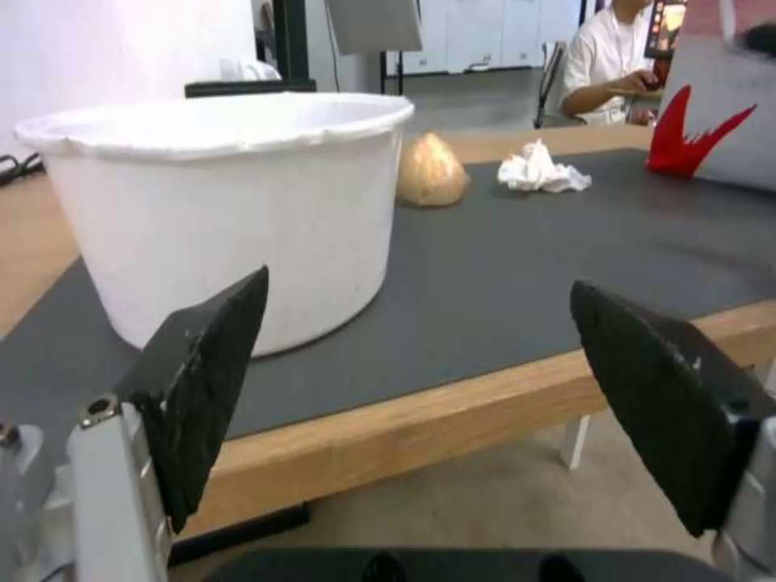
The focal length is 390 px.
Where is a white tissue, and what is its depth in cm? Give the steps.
Location: (526, 172)
Edges: (543, 190), (546, 148)
Span in pixels = sqrt((546 - 543)^2 + (190 - 148)^2) = 42 px
Actual span: about 4.6 cm
Depth = focal length * actual span / span in pixels = 390 * 4.6 / 42 = 42.7 cm
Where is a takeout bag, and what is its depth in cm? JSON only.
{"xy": [715, 132], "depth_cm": 46.0}
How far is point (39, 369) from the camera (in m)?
0.211
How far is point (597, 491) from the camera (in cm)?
113.8
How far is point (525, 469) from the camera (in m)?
1.197
